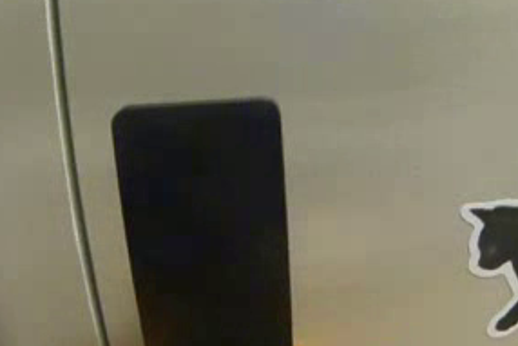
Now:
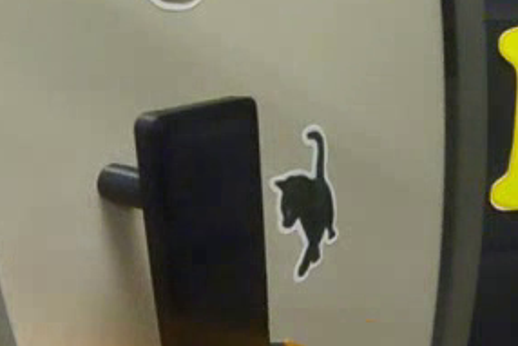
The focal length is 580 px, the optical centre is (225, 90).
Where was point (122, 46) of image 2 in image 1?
moved
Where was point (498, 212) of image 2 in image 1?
out of view
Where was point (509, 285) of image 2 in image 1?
out of view
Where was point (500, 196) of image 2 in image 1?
out of view
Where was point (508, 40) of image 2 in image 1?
out of view
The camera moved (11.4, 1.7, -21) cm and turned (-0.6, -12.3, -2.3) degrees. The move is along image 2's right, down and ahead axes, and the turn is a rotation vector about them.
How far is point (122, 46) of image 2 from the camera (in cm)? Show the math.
Same point in image 1: it moved, so can't triangulate
Depth by eye ~ 13.9 cm
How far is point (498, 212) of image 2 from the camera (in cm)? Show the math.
Same point in image 1: out of view, so can't triangulate
Depth by eye ~ 79.4 cm
